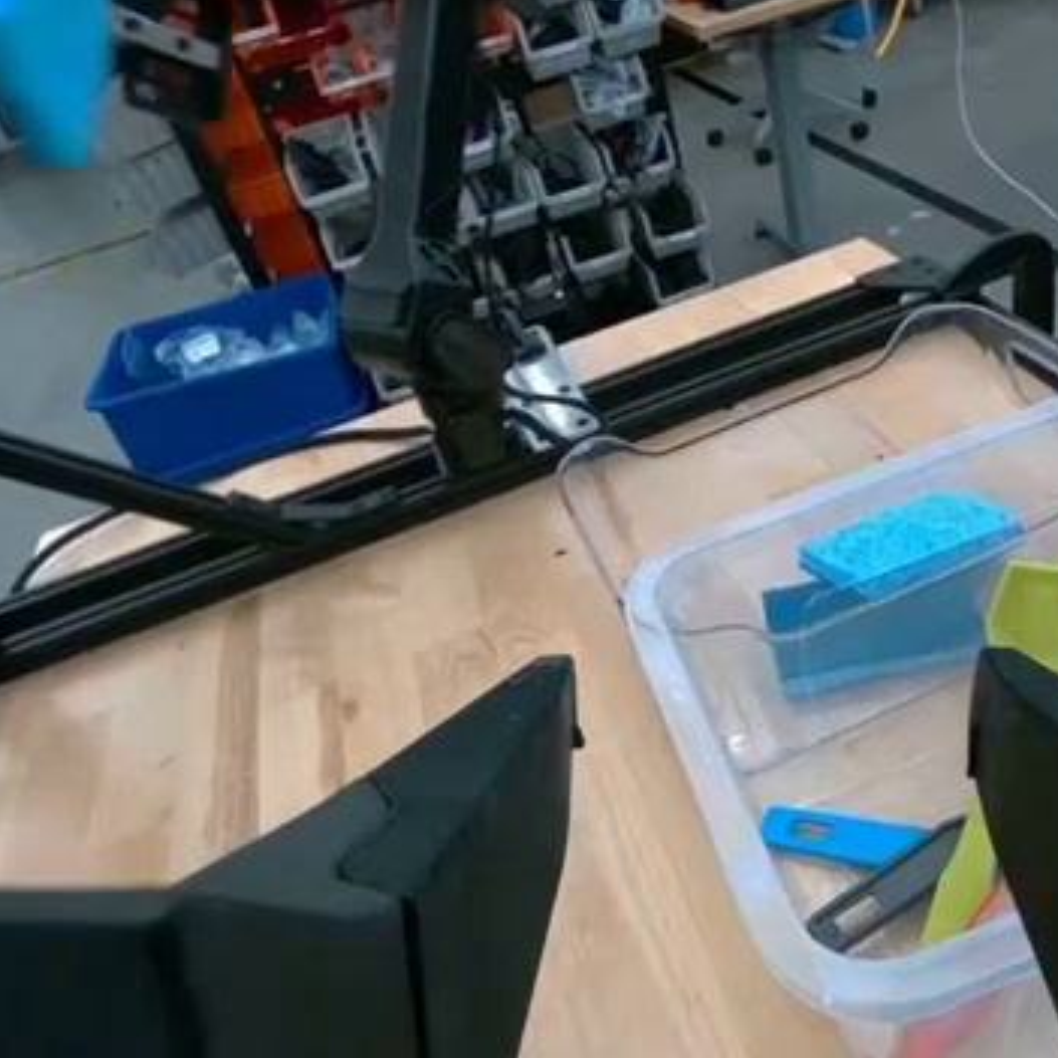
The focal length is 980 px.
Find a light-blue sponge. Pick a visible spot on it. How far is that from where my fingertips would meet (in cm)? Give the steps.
Where the fingertips would meet: at (765, 690), depth ~ 10.9 cm
Light-blue sponge: at (938, 532), depth ~ 39.4 cm
Ahead = object depth - fingertip depth = 39.4 - 10.9 = 28.5 cm
Right of the fingertips ~ 9.8 cm
Down from the fingertips ~ -1.6 cm
Distance = sqrt(ahead**2 + right**2 + down**2) = sqrt(28.5**2 + 9.8**2 + (-1.6)**2) = 30.2 cm
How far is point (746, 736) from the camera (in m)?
0.461
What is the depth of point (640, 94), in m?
2.151
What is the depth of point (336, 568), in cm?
66.3
